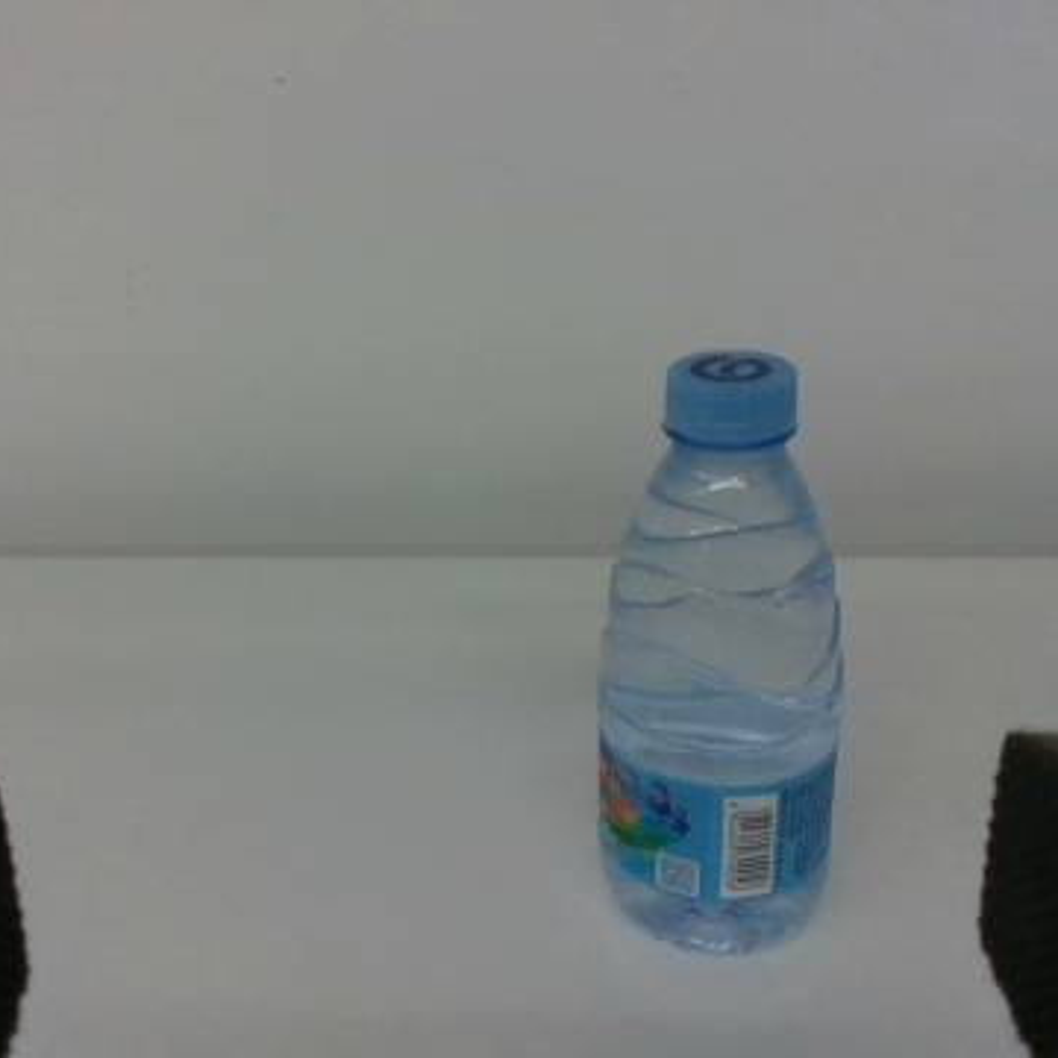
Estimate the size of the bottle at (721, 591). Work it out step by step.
Actual size ≈ 16.4 cm
Edges: (721, 354), (721, 950)
Apparent size = 950 - 354 = 596 px
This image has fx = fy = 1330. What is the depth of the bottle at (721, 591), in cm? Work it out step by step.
Distance from the camera = focal length · actual size / apparent size = 1330 · 16.4 / 596 = 36.6 cm
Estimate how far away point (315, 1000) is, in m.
0.38
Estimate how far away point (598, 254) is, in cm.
60.9
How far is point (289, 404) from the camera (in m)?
0.65
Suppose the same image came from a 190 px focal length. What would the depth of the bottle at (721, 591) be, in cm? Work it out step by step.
Distance from the camera = focal length · actual size / apparent size = 190 · 16.4 / 596 = 5.2 cm
